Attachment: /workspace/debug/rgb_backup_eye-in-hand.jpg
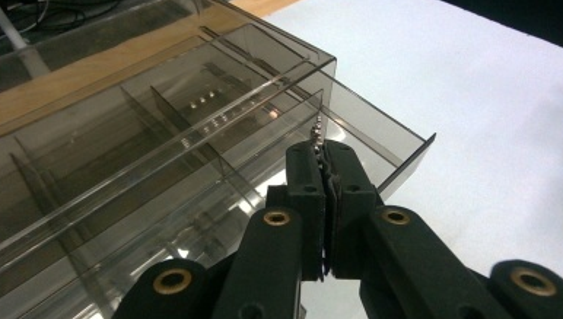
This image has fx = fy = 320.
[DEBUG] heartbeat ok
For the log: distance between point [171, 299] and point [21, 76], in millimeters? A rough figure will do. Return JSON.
{"result_mm": 198}
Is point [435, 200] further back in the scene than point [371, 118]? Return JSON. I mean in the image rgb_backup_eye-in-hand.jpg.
{"result": true}
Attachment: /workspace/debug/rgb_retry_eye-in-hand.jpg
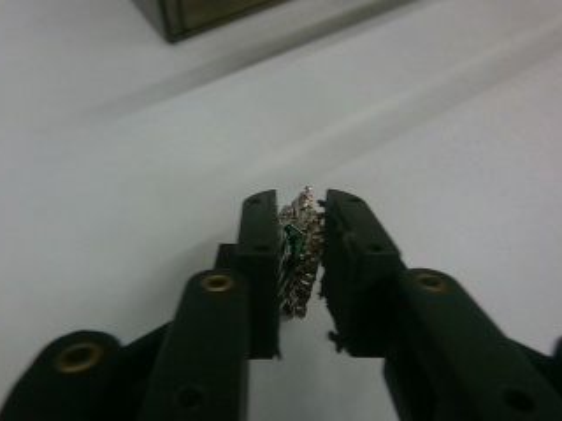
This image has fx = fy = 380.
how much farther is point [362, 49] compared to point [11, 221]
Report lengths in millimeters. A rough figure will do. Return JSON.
{"result_mm": 58}
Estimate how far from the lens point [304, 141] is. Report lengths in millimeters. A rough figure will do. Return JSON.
{"result_mm": 165}
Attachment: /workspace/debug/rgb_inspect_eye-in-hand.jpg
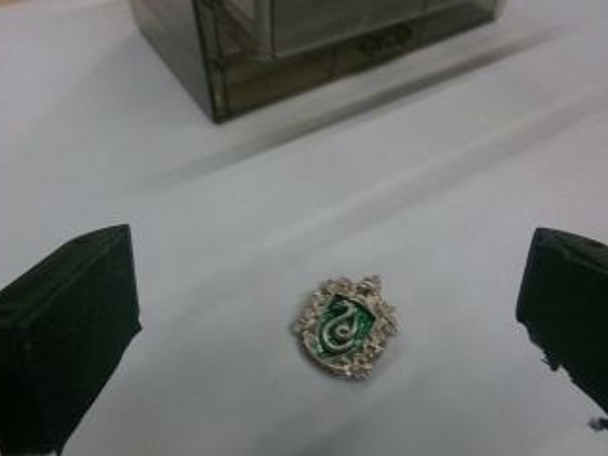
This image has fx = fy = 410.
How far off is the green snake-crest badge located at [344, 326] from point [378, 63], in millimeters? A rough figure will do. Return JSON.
{"result_mm": 192}
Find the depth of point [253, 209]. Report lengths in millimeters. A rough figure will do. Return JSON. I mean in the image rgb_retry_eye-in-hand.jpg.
{"result_mm": 97}
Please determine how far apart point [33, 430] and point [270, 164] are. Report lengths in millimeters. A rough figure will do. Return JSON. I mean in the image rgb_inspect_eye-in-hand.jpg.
{"result_mm": 172}
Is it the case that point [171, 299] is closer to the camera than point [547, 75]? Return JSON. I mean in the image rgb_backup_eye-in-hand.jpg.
{"result": true}
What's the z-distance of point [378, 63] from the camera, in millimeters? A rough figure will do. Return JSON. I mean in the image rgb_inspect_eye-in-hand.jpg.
{"result_mm": 274}
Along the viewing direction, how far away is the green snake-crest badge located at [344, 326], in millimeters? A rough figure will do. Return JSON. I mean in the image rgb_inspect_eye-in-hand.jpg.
{"result_mm": 153}
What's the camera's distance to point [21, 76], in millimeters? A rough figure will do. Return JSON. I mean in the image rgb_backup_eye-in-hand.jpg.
{"result_mm": 184}
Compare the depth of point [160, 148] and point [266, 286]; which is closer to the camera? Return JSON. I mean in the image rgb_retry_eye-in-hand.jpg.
{"result": "point [266, 286]"}
